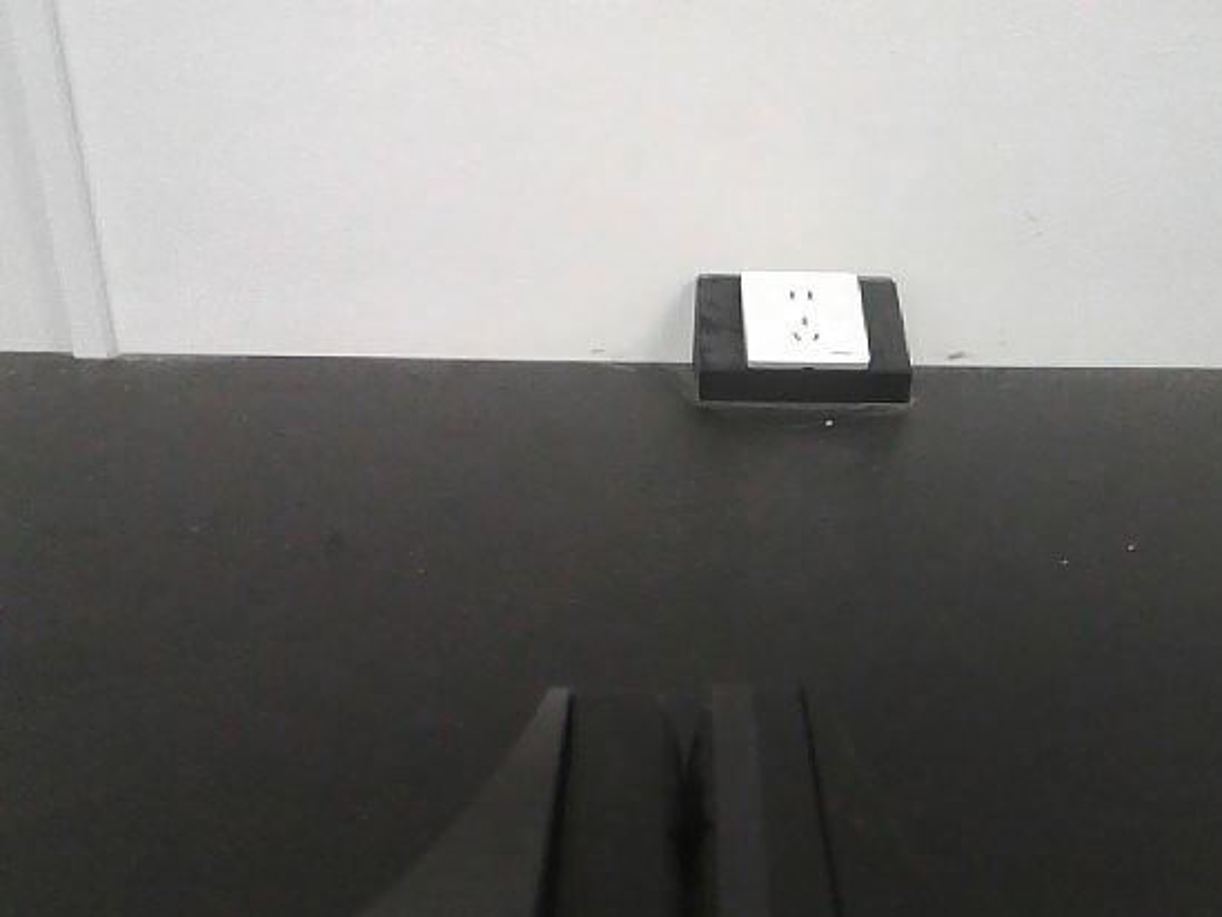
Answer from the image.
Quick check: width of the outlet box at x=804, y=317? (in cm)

About 8.4 cm.

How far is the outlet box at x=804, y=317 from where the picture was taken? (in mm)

About 764 mm.

